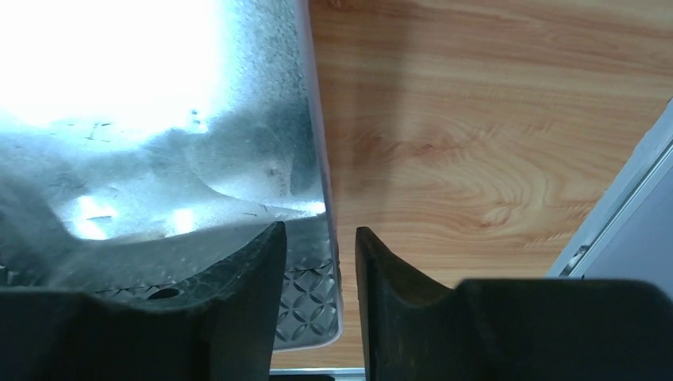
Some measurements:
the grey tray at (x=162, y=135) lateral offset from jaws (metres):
left: 0.06
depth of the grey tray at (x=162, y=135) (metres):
0.14
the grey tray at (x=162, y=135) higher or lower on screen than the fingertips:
higher
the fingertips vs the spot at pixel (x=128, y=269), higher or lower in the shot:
higher
